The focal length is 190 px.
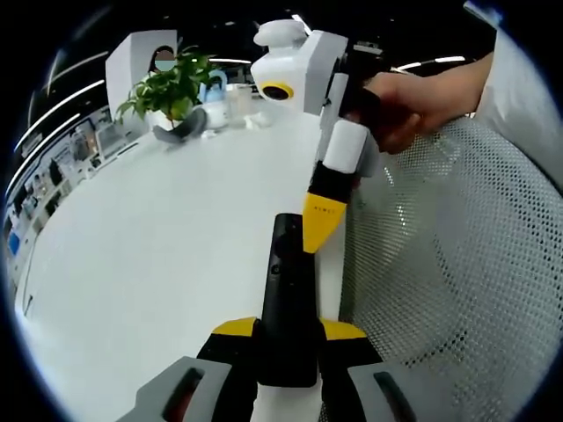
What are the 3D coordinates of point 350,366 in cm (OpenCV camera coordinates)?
(2.4, 5.7, 5.8)

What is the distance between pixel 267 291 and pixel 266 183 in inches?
6.89

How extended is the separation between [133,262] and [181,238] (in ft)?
0.238

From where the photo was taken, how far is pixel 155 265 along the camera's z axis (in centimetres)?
15.5

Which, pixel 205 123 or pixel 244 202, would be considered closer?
pixel 244 202

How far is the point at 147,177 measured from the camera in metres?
0.305

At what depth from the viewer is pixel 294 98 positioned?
0.131m

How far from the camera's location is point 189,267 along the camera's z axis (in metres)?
0.156

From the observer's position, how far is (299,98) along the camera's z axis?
0.430 feet

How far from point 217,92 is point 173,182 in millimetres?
373

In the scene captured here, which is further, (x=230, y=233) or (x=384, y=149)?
(x=230, y=233)

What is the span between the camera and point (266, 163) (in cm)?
30.0

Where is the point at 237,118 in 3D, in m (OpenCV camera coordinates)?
(-0.156, -0.316, 0.458)

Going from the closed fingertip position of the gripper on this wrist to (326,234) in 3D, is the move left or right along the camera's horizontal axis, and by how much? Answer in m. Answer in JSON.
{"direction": "right", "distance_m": 0.027}

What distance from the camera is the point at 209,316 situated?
0.407 feet

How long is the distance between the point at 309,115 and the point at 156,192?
580mm

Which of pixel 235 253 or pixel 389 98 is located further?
pixel 235 253

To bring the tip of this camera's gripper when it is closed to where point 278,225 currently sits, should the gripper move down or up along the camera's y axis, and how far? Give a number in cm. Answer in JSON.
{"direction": "up", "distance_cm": 5.2}

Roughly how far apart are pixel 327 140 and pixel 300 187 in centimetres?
14.6

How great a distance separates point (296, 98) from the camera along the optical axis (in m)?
0.131

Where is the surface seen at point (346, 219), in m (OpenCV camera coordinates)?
(0.065, -0.009, 0.213)

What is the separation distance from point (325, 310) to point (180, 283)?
0.421ft

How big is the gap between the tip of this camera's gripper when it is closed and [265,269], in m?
0.041

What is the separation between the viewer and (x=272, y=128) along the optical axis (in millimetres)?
466

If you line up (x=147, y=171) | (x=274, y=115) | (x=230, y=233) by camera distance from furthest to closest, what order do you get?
(x=274, y=115)
(x=147, y=171)
(x=230, y=233)

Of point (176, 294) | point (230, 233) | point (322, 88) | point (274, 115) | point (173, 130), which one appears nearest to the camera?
point (322, 88)

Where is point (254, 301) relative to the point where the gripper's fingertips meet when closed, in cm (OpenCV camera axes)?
(-2.6, 0.8, 1.2)
